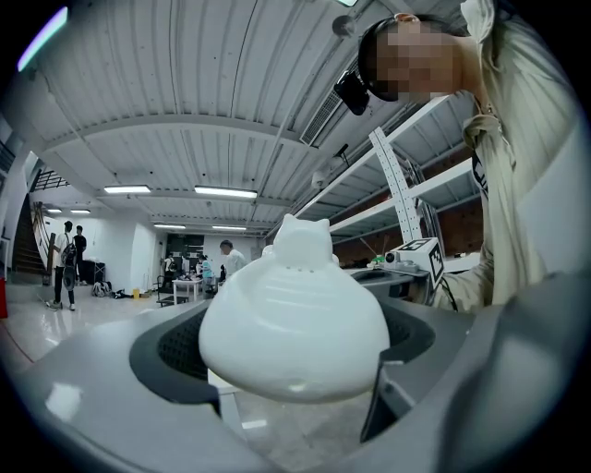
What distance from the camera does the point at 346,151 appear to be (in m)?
1.489

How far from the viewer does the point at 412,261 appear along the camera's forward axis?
186 millimetres

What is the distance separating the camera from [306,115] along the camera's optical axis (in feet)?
4.169

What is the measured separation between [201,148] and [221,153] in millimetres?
284

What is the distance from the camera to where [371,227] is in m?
1.263

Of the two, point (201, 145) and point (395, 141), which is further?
point (201, 145)

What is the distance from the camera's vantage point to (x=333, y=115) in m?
1.094

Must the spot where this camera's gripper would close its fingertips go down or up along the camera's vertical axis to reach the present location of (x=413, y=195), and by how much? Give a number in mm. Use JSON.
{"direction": "up", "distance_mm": 256}

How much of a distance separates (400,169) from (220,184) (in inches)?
109.16

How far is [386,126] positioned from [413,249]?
4.884 ft

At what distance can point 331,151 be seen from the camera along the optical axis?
1478 mm

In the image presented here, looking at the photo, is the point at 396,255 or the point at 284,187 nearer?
the point at 396,255

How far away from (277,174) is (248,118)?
43.01 inches

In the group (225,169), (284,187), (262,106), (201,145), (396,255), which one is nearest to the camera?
(396,255)

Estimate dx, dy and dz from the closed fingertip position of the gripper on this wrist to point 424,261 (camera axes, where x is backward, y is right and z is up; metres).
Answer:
(-0.057, 0.186, 0.012)

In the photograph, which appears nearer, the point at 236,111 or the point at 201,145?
the point at 236,111

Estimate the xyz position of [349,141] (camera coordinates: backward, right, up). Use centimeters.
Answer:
(-133.6, 58.6, 104.5)

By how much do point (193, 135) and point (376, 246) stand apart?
252.2 cm

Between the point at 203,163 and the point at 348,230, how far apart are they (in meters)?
2.280

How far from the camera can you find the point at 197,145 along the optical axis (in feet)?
4.721

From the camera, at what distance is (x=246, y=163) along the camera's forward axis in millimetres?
1949

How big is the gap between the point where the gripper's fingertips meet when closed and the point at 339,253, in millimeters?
1822

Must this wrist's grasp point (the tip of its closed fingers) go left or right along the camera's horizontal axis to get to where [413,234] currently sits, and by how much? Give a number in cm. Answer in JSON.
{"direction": "right", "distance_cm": 57.5}

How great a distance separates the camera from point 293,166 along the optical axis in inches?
83.91

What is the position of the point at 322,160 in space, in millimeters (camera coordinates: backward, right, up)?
(-1990, 397, 1160)

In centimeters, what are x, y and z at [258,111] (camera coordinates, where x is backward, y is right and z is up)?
(-118.0, -42.0, 133.6)

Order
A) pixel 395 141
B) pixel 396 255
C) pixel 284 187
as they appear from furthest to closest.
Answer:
pixel 284 187 > pixel 395 141 > pixel 396 255
